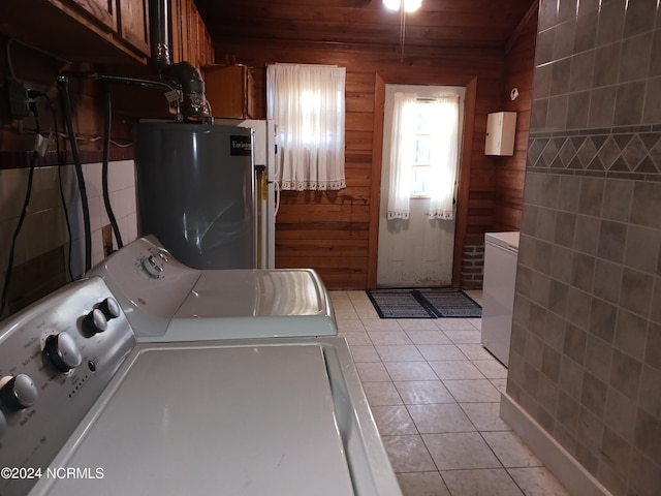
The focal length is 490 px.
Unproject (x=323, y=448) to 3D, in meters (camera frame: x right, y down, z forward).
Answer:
(-0.01, 0.31, 0.76)

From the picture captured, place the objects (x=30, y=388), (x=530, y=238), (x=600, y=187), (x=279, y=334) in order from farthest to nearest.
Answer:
1. (x=530, y=238)
2. (x=600, y=187)
3. (x=279, y=334)
4. (x=30, y=388)

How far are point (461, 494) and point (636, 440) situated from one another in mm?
687

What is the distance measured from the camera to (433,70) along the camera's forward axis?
4.46 m

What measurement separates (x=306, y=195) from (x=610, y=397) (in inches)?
126

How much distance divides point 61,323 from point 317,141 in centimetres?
366

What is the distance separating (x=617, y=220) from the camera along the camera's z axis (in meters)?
1.73

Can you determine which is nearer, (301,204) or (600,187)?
(600,187)

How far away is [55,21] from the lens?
3.84 feet

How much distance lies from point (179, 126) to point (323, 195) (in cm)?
271

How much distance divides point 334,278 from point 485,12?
2669 mm

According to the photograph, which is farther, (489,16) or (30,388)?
(489,16)

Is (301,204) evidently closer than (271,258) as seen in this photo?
No

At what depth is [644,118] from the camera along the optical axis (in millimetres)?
1616

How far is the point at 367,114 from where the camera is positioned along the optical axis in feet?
14.7

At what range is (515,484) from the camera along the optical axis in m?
2.04

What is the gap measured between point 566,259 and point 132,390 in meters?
1.73

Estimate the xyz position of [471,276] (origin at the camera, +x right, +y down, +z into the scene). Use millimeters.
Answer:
(1403, 283, 4887)

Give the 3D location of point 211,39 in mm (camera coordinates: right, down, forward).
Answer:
(-974, -1698, 4008)

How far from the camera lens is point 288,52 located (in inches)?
169

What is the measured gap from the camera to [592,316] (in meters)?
1.87

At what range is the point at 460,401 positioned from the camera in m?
2.71

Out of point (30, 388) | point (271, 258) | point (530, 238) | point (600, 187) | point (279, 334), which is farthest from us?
point (271, 258)
